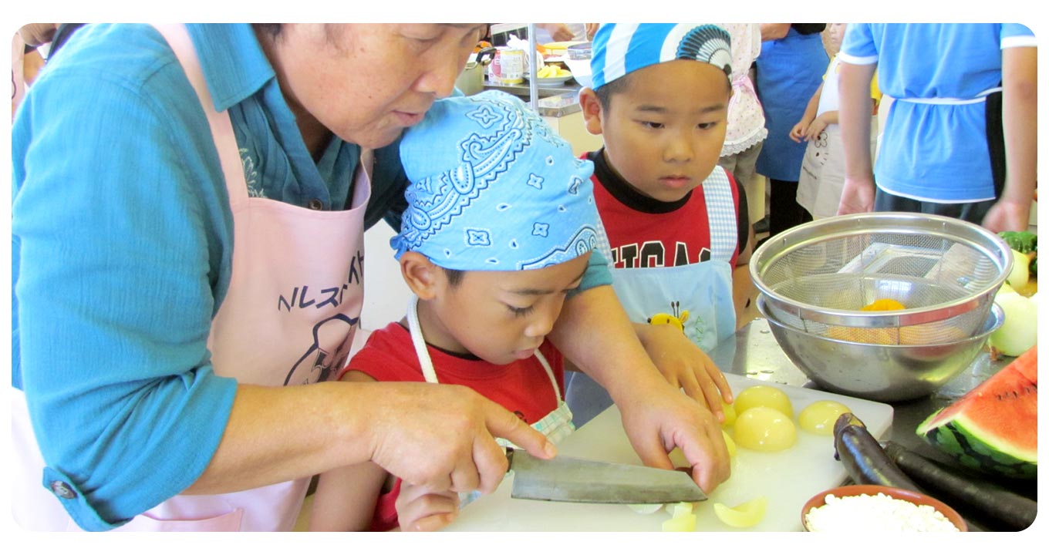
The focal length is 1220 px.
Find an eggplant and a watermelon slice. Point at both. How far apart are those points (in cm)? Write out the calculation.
Eggplant: at (966, 491), depth ≈ 98.7 cm
Watermelon slice: at (993, 422), depth ≈ 104.3 cm
Gap across the image ≈ 6.6 cm
Depth gap = 104.3 − 98.7 = 5.6 cm
Total distance = √(gap across the image² + depth gap²) = √(6.6² + 5.6²) = 8.7 cm
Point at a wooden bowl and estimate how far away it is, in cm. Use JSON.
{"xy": [889, 492], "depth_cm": 96.7}
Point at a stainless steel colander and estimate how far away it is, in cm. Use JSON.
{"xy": [882, 270], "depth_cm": 135.8}
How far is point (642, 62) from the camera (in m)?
1.438
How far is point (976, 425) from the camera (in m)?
1.043
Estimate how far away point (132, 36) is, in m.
0.914
